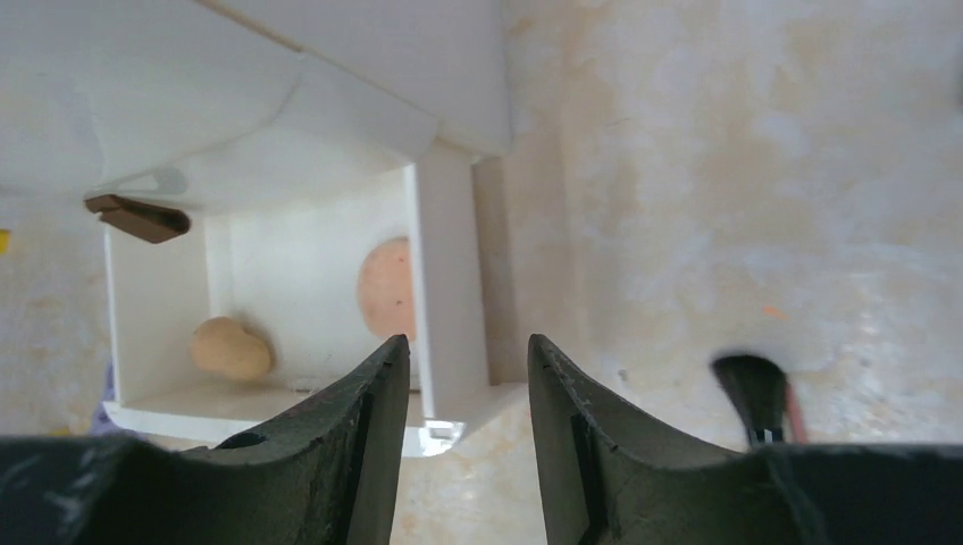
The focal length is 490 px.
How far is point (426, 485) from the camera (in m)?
0.30
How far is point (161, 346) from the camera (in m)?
0.34
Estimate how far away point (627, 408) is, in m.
0.09
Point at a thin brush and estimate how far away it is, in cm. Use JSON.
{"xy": [751, 377], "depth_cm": 21.7}
